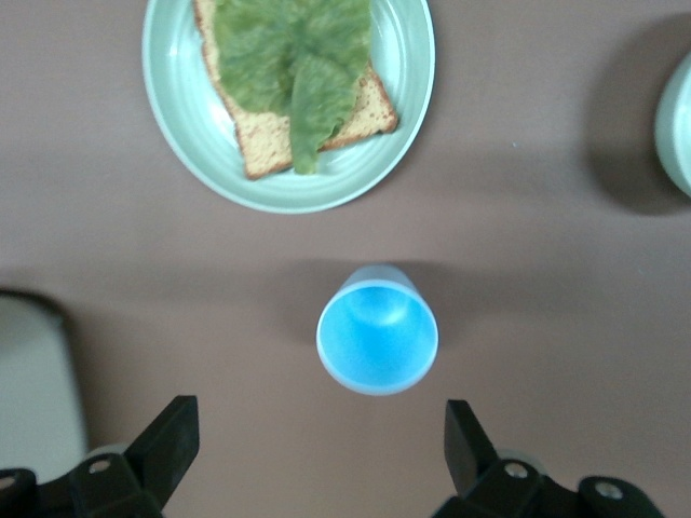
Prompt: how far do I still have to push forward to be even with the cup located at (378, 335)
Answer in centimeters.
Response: Close to 17.8 centimetres.

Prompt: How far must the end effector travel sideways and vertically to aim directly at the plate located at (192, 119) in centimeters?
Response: Needs 10.4 centimetres to the left and 15.5 centimetres up to point at the plate located at (192, 119).

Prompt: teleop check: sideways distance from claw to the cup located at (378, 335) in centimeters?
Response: Should be 3.4 centimetres to the right.

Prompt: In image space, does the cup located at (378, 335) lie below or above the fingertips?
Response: The cup located at (378, 335) appears above the fingertips in the photo.

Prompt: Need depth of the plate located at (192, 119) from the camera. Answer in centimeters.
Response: The camera is 30.5 centimetres from the plate located at (192, 119).

